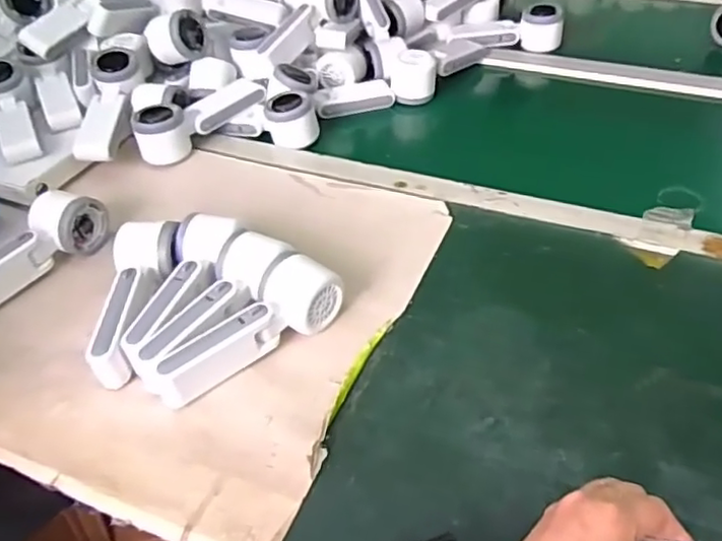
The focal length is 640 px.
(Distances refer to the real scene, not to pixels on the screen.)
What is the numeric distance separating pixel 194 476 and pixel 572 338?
1.056 ft

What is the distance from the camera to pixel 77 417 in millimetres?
502

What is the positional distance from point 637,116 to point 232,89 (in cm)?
156.3

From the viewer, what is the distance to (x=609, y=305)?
22.22 inches

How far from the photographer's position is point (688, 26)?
1.223 meters

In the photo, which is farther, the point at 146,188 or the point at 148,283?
the point at 146,188

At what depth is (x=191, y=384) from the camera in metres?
0.491

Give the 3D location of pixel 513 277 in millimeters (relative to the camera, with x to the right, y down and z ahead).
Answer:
(142, 7, 596)

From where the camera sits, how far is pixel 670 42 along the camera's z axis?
124.8 centimetres

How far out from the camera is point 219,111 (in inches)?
30.97

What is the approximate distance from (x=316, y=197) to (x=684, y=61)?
0.947 meters

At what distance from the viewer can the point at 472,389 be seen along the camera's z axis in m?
0.509

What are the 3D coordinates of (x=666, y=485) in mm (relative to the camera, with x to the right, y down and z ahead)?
(207, 145, 432)

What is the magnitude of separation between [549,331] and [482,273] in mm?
86

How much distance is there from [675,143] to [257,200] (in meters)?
1.742

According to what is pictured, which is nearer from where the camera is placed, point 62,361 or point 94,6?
point 62,361

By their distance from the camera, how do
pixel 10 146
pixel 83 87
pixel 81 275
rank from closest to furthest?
pixel 81 275 → pixel 10 146 → pixel 83 87

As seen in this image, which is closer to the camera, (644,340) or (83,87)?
(644,340)

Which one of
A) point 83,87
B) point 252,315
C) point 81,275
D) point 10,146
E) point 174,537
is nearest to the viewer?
point 174,537

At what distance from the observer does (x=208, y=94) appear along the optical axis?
31.53 inches

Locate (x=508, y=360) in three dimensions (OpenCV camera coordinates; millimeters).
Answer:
(122, 75, 529)

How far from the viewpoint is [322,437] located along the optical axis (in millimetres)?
470

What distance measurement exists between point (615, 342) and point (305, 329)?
0.855ft
